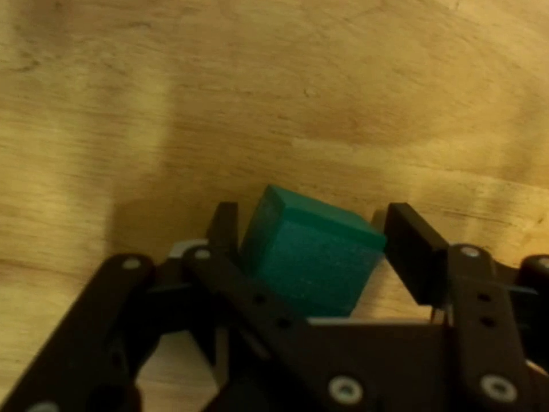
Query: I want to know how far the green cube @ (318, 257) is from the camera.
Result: Maybe 14.2 cm.
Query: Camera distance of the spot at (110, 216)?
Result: Maybe 15.9 cm.
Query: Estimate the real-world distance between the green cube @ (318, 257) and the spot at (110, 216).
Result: It's about 8.1 cm.
